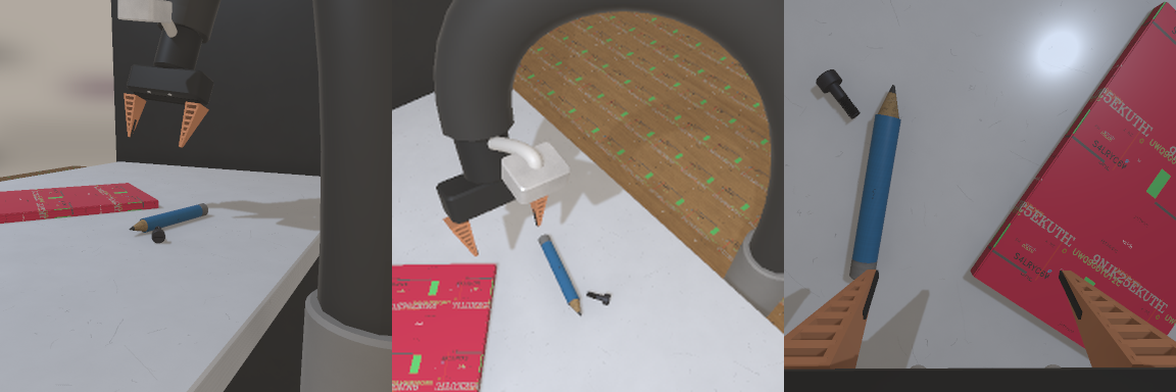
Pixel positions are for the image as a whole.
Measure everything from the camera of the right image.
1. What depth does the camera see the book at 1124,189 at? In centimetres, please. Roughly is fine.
26 cm.
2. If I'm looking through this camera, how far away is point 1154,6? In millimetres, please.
I'd say 262 mm.
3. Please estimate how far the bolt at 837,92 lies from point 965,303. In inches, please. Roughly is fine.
About 7 in apart.
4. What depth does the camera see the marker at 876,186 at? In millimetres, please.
Its depth is about 216 mm.
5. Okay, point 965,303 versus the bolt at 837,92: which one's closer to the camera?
The bolt at 837,92 is the nearer one.
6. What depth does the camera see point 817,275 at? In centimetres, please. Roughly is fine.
Roughly 23 cm from the viewpoint.
